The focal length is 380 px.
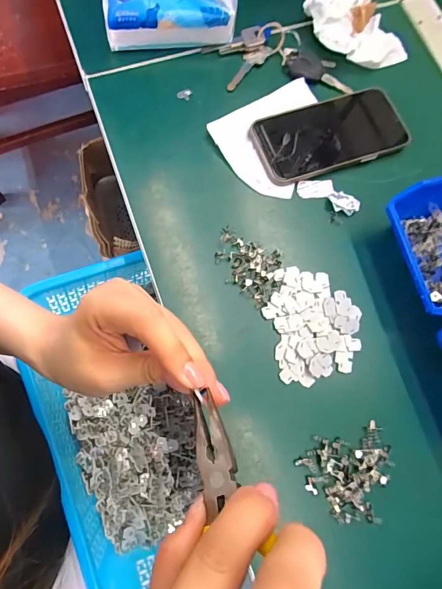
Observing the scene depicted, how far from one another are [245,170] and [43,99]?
1014 mm

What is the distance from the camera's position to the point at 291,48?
1.534 feet

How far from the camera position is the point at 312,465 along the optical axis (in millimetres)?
351

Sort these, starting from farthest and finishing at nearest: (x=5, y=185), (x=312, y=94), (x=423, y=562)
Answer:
(x=5, y=185) > (x=312, y=94) > (x=423, y=562)

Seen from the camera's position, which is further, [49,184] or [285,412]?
[49,184]

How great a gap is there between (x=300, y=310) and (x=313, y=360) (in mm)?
49

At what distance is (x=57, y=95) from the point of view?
1111 mm

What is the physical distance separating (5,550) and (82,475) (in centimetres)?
25.1

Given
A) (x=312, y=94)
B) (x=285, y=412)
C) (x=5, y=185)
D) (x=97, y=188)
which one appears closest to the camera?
(x=285, y=412)

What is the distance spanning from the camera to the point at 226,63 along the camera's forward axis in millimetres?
462

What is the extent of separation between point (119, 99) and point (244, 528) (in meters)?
0.427

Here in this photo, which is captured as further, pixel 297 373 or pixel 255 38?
pixel 255 38

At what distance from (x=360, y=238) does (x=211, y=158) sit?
17.5 cm

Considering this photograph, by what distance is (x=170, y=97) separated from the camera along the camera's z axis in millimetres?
428

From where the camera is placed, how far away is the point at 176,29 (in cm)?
42.2

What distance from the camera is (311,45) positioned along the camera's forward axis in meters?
0.484

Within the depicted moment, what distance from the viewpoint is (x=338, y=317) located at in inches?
15.49

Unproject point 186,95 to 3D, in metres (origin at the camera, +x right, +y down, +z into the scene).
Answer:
(-0.046, -0.223, 0.434)

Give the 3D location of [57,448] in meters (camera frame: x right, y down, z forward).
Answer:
(-0.177, 0.164, 0.377)

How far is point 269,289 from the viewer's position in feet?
1.273

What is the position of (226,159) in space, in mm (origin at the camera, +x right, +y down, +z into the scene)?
(-2, -144, 422)

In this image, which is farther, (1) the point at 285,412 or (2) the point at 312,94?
(2) the point at 312,94

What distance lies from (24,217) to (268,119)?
924mm
